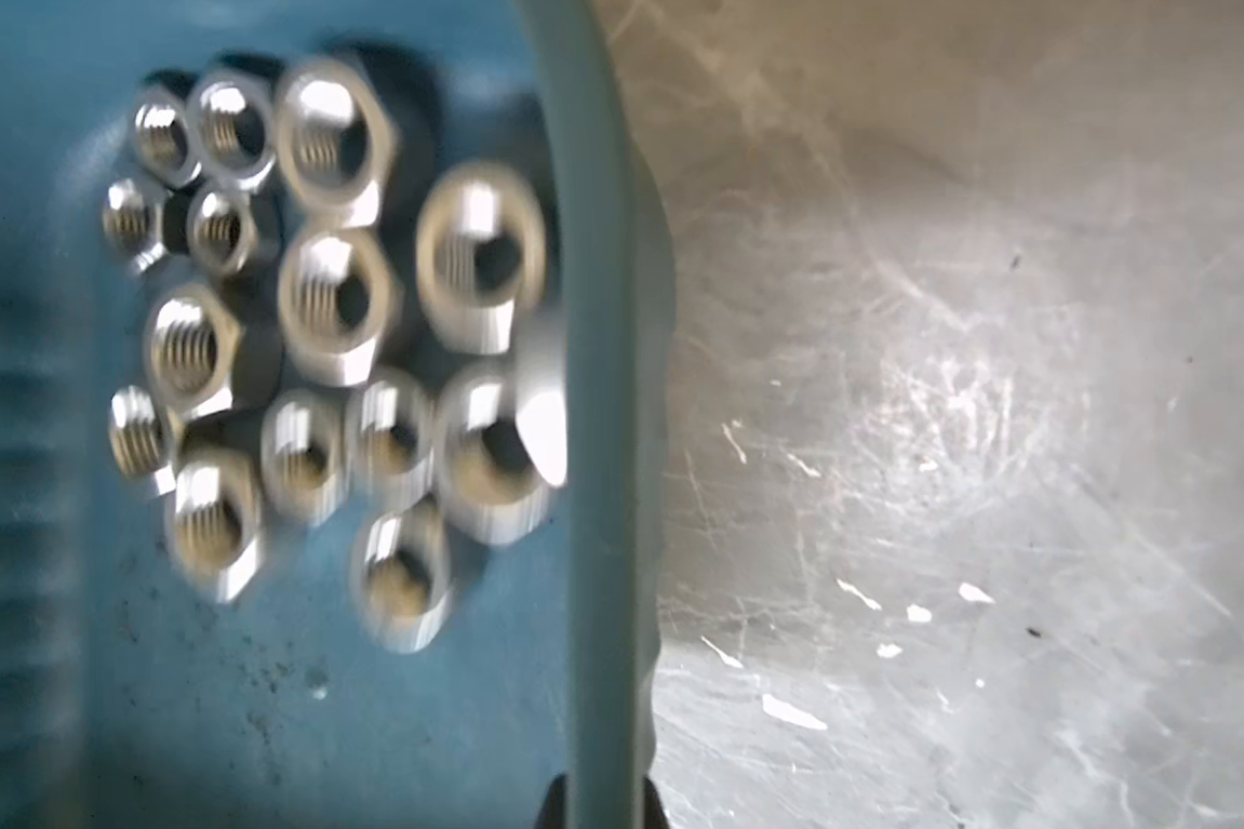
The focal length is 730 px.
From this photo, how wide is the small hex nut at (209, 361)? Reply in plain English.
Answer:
1.1 in
